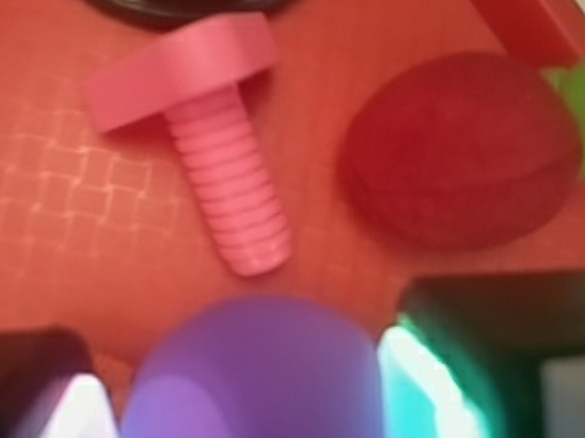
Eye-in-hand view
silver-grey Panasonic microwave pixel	not in this picture
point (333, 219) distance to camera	0.17 m
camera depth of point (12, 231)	0.16 m
